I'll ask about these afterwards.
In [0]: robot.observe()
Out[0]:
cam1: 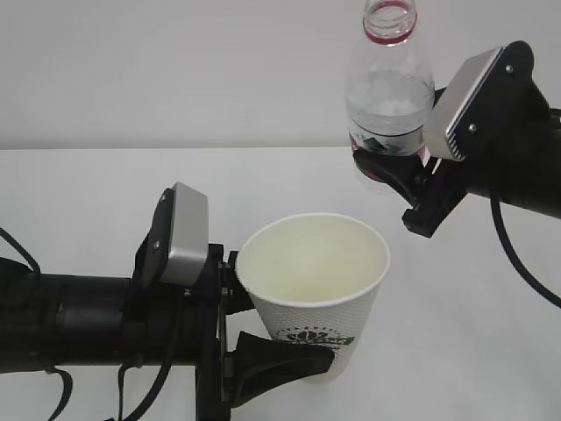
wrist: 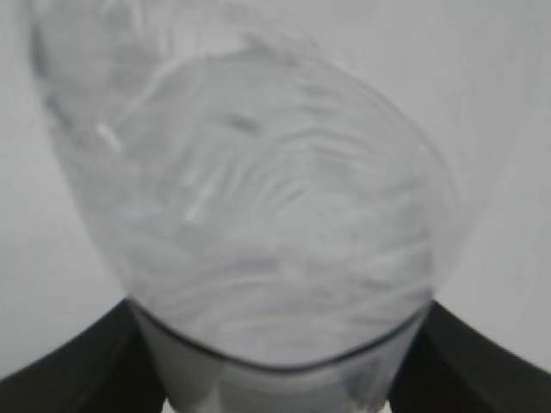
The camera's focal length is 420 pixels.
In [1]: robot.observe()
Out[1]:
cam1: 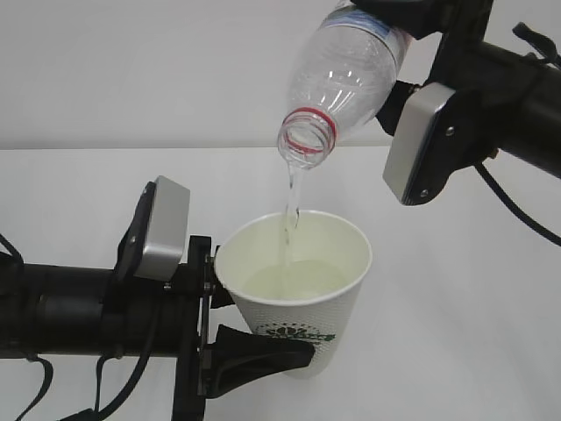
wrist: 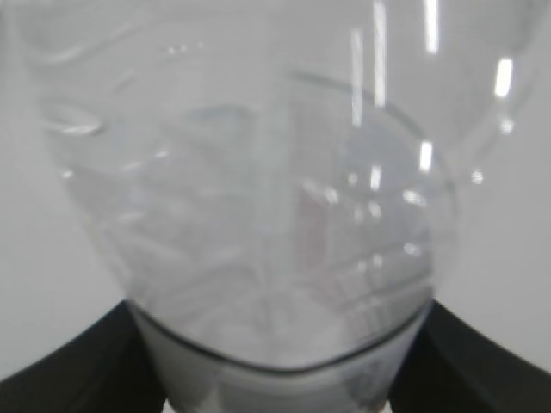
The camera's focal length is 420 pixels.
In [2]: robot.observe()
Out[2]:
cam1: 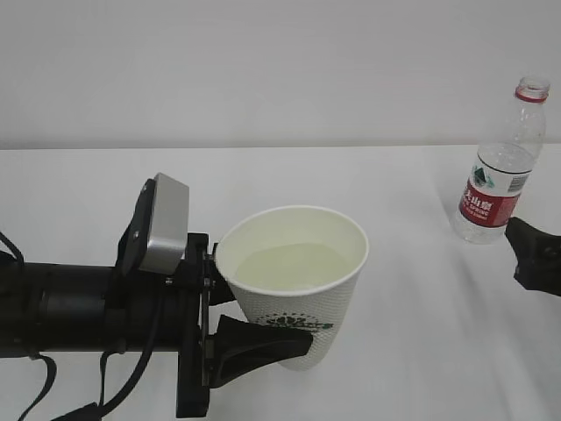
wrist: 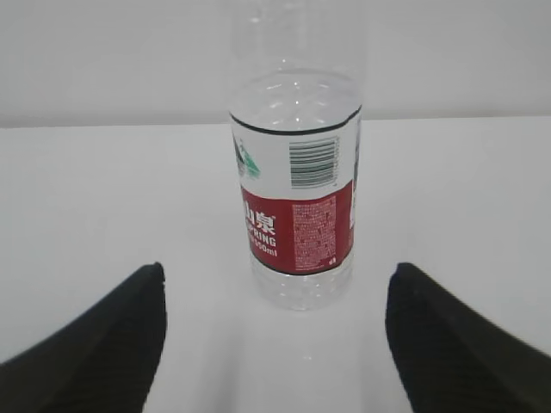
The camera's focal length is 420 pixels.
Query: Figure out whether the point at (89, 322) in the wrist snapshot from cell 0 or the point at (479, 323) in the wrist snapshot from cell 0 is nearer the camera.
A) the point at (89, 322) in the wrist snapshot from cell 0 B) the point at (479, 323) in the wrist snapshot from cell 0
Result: A
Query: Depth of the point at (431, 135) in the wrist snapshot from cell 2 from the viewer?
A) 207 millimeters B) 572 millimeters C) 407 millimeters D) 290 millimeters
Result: C
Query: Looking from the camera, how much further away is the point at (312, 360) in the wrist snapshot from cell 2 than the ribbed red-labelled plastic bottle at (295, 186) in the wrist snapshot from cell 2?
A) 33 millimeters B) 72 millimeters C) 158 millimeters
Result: A
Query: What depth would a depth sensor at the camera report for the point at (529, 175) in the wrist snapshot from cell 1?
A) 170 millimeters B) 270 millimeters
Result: B
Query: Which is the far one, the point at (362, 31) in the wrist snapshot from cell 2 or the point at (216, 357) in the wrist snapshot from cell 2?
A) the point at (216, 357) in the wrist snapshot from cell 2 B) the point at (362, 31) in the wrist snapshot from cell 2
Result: B
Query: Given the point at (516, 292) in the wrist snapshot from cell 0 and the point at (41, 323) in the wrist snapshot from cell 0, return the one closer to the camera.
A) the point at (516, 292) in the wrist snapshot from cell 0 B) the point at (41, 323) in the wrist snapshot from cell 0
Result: B
